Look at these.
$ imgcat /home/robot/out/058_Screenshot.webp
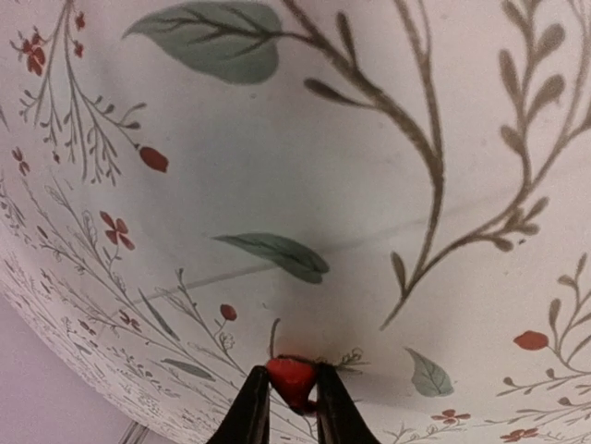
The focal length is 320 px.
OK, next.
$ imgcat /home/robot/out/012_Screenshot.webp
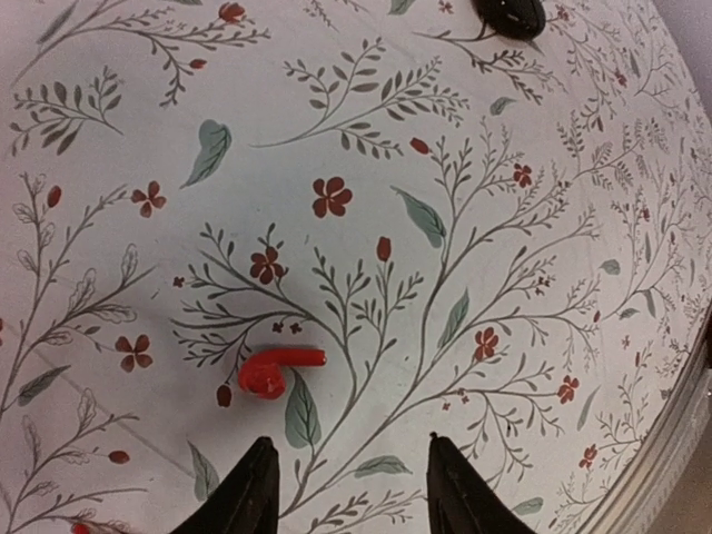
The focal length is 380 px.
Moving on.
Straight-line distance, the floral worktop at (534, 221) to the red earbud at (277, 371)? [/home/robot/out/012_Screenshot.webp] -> 14.4 cm
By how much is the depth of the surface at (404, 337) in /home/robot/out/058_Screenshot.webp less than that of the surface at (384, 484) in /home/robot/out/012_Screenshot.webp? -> 7.3 cm
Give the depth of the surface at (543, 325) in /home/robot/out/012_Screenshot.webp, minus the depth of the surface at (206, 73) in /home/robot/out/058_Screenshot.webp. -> 13.0 cm
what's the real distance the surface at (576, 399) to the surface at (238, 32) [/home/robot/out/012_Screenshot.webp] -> 25.8 cm
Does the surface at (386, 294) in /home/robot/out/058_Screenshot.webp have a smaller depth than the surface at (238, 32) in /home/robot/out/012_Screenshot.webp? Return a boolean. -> true
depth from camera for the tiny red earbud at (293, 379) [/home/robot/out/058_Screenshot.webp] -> 8.3 cm
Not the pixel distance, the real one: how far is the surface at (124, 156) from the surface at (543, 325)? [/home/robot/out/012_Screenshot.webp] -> 20.5 cm
